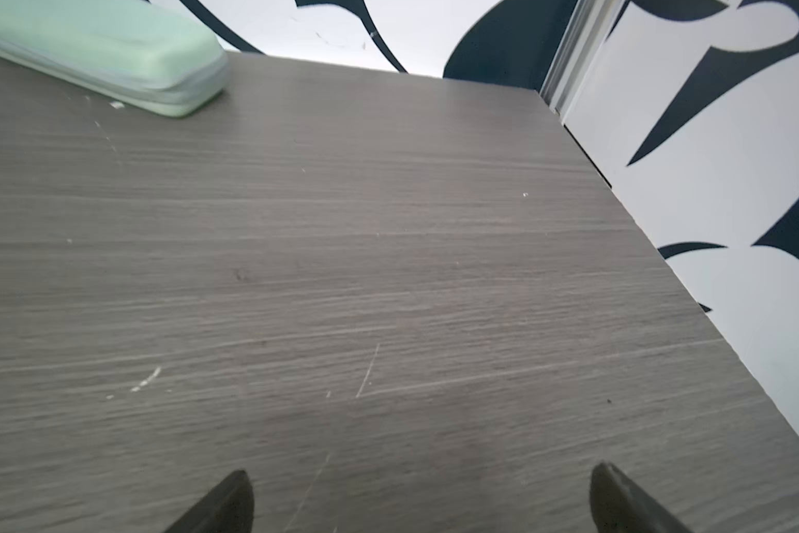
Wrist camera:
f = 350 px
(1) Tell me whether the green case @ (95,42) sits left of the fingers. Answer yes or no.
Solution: yes
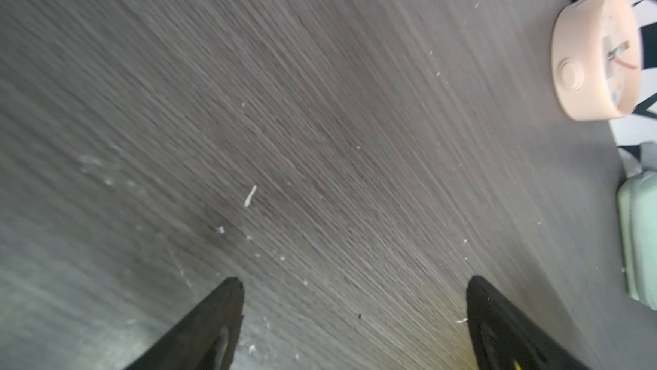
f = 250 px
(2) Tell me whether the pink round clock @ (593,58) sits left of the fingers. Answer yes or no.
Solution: no
